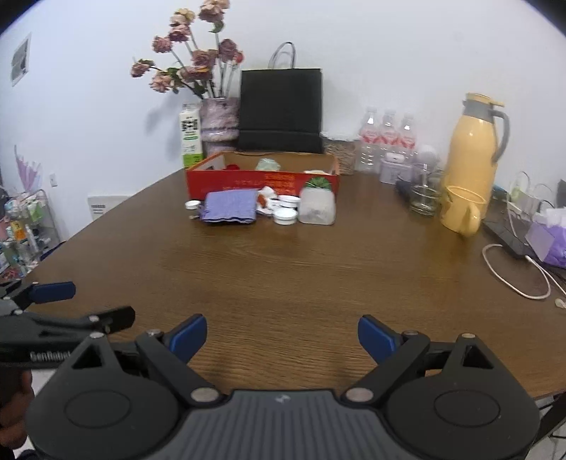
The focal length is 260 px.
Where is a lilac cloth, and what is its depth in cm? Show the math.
Position in the image: (229, 205)
Edge pixels: (203, 206), (256, 206)
Size in pixels = 256 - 203 = 53 px
Real size ≈ 9.7 cm
Distance = focal length * real size / size in pixels = 260 * 9.7 / 53 = 47.6 cm
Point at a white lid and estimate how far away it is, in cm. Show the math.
Position in the image: (282, 213)
Edge pixels: (273, 213), (297, 213)
Size in pixels = 297 - 273 = 24 px
Real size ≈ 4.2 cm
Distance = focal length * real size / size in pixels = 260 * 4.2 / 24 = 45.5 cm
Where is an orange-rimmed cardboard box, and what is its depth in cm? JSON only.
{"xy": [207, 176], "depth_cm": 53.1}
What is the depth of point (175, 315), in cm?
27.4
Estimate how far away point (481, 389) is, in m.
0.048
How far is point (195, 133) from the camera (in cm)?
79.8
